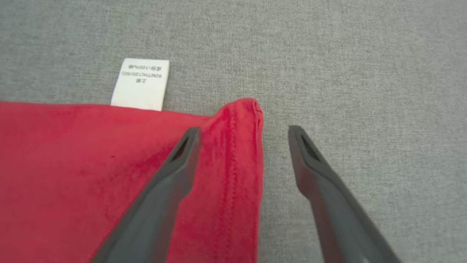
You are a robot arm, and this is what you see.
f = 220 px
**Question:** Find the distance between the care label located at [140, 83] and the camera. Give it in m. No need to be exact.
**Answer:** 0.12

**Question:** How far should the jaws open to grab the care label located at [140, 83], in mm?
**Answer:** 27

